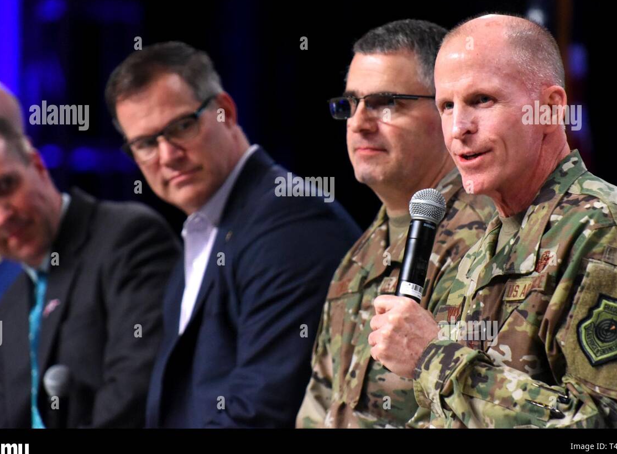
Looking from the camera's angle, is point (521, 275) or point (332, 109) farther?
point (332, 109)

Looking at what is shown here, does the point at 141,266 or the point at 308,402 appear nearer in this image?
the point at 308,402

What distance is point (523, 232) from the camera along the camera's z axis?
152 inches

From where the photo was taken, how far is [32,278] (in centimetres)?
695

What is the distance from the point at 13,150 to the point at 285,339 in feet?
6.33

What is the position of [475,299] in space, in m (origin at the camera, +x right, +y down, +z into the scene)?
(0.33, 0.14, 3.93)

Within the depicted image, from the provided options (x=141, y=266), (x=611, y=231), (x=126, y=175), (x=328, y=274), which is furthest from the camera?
(x=126, y=175)

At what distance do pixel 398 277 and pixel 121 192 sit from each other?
166 inches

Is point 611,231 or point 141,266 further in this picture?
point 141,266

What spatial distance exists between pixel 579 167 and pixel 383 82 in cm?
114

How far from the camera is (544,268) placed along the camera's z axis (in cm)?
363

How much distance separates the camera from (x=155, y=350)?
20.3 feet

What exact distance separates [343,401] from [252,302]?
31.2 inches

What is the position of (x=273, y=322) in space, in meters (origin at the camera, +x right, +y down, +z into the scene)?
(-0.10, 0.26, 5.44)

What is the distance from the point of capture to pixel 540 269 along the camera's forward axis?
3.65m

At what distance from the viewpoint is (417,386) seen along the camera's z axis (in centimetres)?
384

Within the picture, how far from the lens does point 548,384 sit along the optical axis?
361cm

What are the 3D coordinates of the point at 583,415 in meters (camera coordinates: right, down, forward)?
(0.46, 0.32, 3.37)

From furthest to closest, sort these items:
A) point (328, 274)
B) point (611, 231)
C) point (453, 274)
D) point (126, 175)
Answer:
point (126, 175) → point (328, 274) → point (453, 274) → point (611, 231)

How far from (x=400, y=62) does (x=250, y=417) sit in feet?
3.38

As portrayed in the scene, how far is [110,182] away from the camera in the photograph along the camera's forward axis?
8.18 meters

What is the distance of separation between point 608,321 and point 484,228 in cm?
107

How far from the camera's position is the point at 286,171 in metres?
6.20
